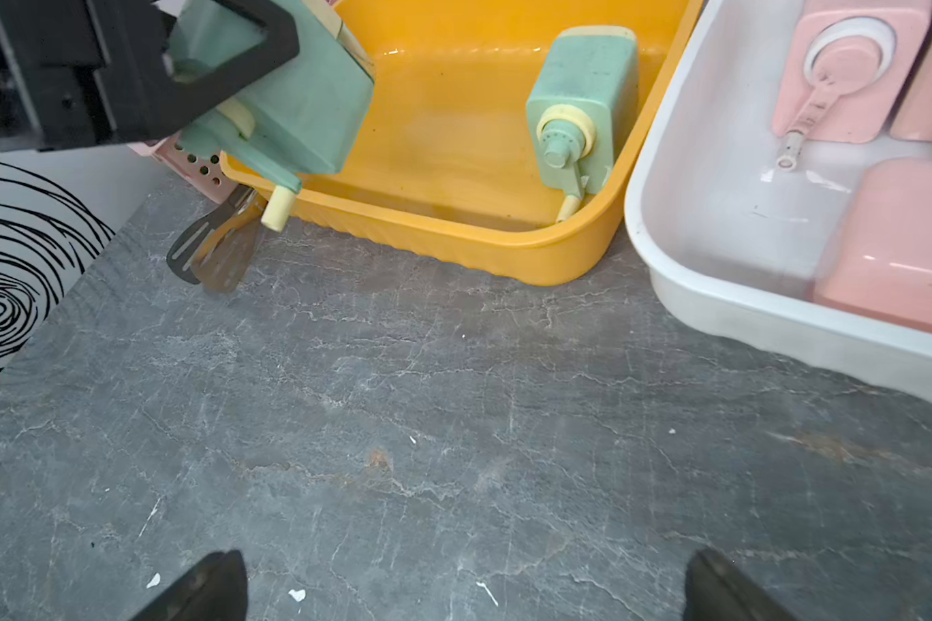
### Which gripper-frame move puts the fingers right at the pink sharpener at (868, 4)?
19.5 cm to the right, 11.4 cm up, 19.9 cm forward.

### Along the approach direction, how far must the gripper still advance to reach the white storage box at (732, 223)?
20.9 cm.

### Should the hand be moved left or right to match up with the white storage box at (732, 223)?
Right.

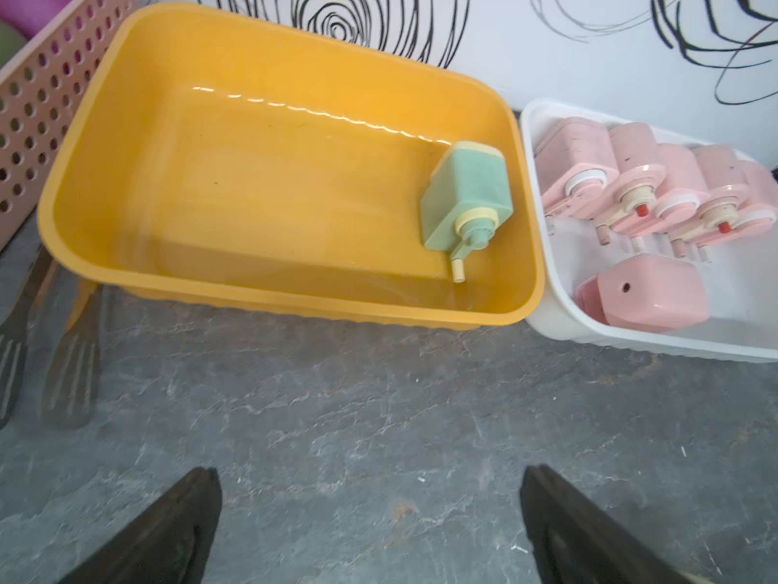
### Which gripper-frame move puts the fingers right at the mint green pencil sharpener at (467, 205)?
8.0 cm to the right, 2.9 cm up, 20.4 cm forward.

### Along the approach direction, how far must the gripper still advance to reach the yellow plastic bin at (256, 142)?
29.3 cm.

### Should the hand be moved left or right to match up with the pink sharpener at (648, 295)?
Right.

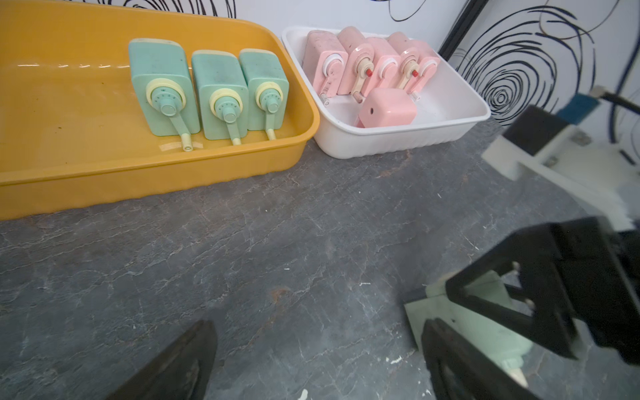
### Which gripper-frame move puts the fingers right at the pink sharpener at (390, 109)?
10.1 cm to the right, 5.6 cm up, 27.1 cm forward.

### Along the approach direction, how far must the gripper still advance to reach the mint green pencil sharpener at (221, 85)?
20.8 cm.

### Should the hand be moved left or right to match up with the mint green pencil sharpener at (221, 85)?
Left.

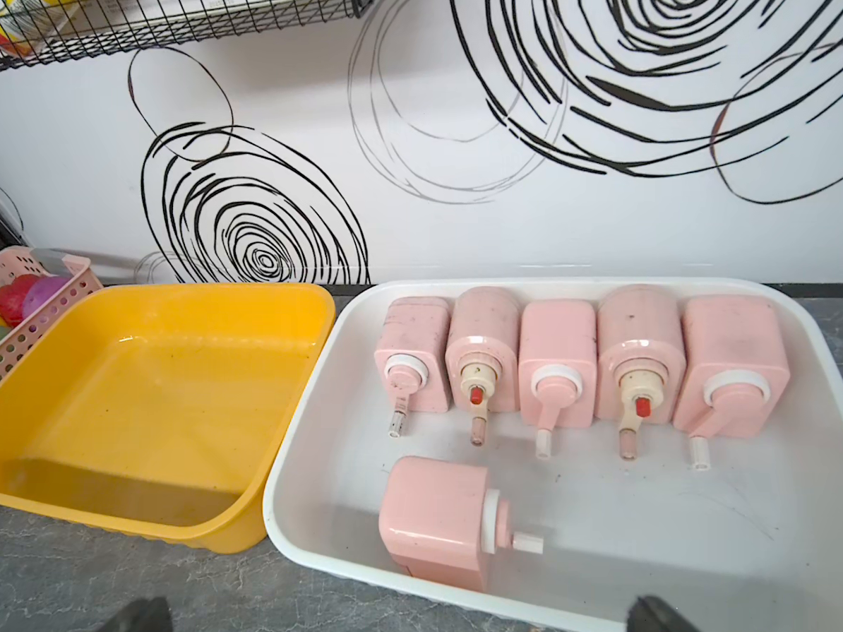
### Along the approach direction, how far must the gripper still advance to reach the white storage box at (765, 542)?
15.8 cm.

### Should the hand be moved left or right to match up with the white storage box at (765, 542)?
Right.

